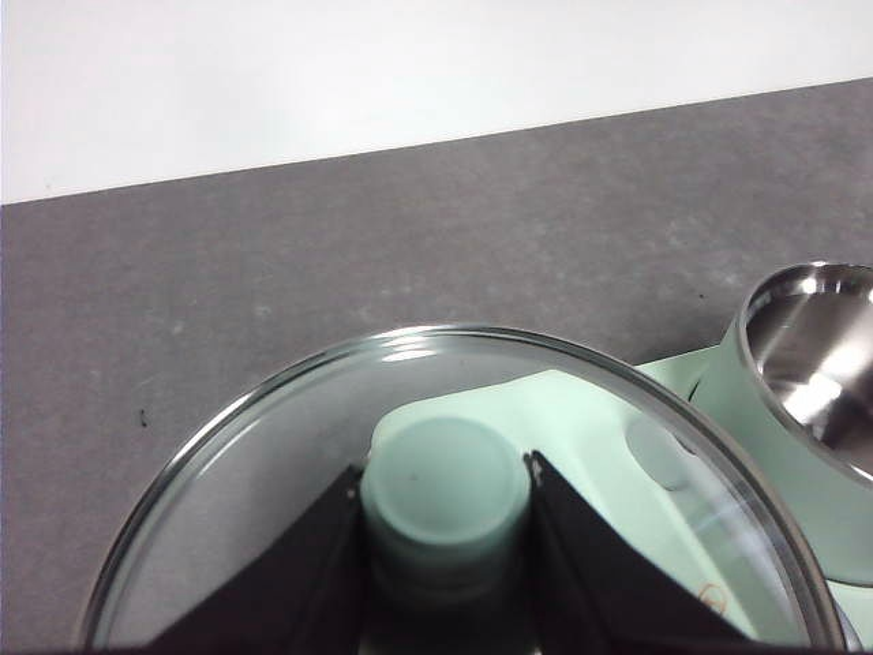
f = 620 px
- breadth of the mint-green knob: 2.6 cm
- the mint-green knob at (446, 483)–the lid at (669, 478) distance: 20.3 cm
